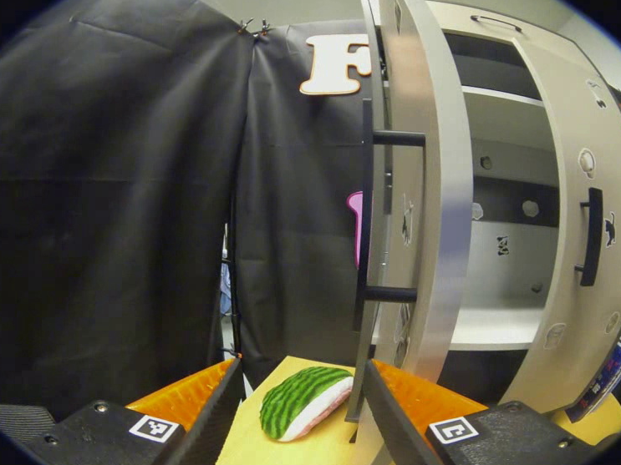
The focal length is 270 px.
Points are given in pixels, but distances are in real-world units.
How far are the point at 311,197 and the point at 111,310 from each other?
0.584 metres

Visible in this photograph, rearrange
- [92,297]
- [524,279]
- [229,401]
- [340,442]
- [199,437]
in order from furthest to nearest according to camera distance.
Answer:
[524,279]
[340,442]
[92,297]
[229,401]
[199,437]

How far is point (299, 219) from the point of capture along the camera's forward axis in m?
0.749

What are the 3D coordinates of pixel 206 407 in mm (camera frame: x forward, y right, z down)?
(75, -40, 75)

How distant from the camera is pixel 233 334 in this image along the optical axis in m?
0.788

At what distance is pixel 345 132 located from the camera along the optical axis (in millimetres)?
678

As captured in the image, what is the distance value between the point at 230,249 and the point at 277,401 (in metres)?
0.475

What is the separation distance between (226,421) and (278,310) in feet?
2.437

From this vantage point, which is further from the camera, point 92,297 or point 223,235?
point 223,235

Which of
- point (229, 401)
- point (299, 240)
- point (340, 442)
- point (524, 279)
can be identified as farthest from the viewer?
point (299, 240)

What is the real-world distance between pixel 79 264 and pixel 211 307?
0.389m

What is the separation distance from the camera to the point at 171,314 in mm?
532

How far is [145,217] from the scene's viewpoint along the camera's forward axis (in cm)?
46.5

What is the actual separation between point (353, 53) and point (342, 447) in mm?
1154

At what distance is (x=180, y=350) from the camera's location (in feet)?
1.792

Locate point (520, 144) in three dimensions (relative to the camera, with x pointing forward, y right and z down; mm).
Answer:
(466, 505, -254)

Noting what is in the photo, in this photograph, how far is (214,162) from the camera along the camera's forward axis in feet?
2.052

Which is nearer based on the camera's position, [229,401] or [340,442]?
[229,401]

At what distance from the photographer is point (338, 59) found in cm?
62.9

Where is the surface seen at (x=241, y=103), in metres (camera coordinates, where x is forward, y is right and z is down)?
(0.668, -0.196, -0.425)

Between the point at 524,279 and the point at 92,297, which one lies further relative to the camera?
the point at 524,279

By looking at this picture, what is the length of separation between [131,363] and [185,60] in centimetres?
81.1

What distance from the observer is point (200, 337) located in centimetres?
61.6
